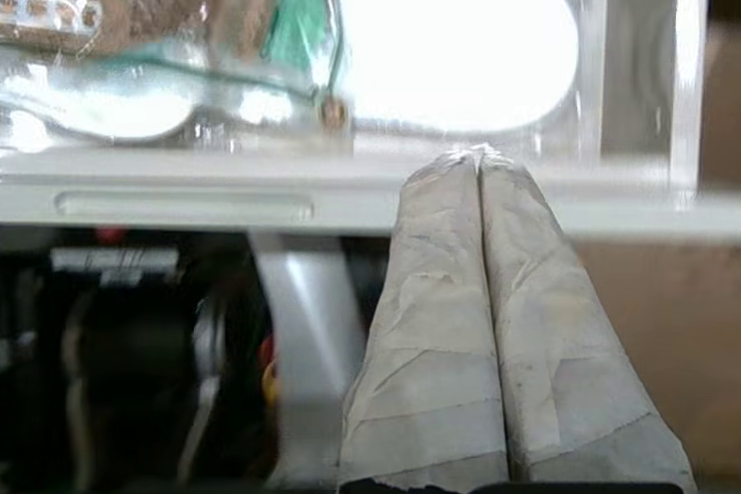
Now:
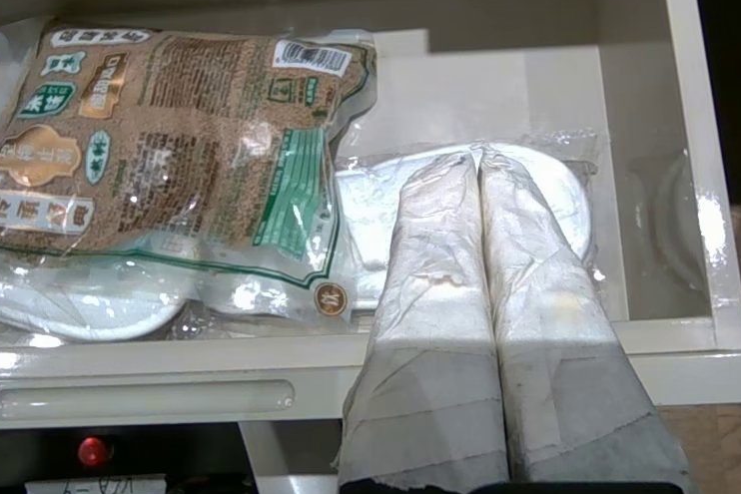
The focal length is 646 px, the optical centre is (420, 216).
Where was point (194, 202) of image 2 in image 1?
[201, 10]
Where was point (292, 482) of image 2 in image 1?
[290, 261]
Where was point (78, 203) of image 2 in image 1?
[85, 3]
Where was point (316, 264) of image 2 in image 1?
[319, 78]
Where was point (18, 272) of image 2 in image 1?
[34, 70]
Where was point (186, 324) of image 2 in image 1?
[197, 125]
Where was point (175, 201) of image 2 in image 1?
[182, 8]
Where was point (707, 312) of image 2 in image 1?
[666, 155]
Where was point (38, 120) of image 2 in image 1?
out of view
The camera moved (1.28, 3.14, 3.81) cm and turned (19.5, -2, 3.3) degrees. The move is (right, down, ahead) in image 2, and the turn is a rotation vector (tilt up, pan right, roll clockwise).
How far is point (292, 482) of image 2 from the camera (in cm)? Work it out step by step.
In image 1: (290, 261)
Lens distortion: small
Corrected for the turn = (290, 261) rotated by (-19.5, 2, -3.3) degrees = (313, 503)
Shift in x = 313 - 292 = 21 px
Pixels from centre = 313 - 420 = -107 px
Depth = (focal length * move right - pixels from centre * move ahead) / shift = (646 * 1.28 - (-107) * 3.81) / 21 = (826.88 - (-407.67)) / 21 = 1234.55 / 21 = 58.8 cm
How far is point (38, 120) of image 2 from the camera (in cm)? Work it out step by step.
In image 1: out of view, so can't triangulate
Depth ~ 45.2 cm
